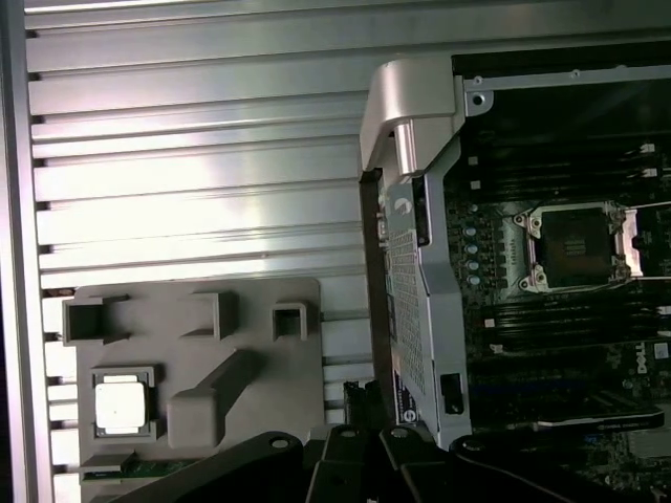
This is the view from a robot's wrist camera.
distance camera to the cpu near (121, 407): 13.8 in
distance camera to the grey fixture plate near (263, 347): 14.5 in
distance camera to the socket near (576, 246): 13.9 in
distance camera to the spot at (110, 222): 14.8 in
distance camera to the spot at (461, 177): 13.9 in
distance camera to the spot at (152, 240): 14.8 in
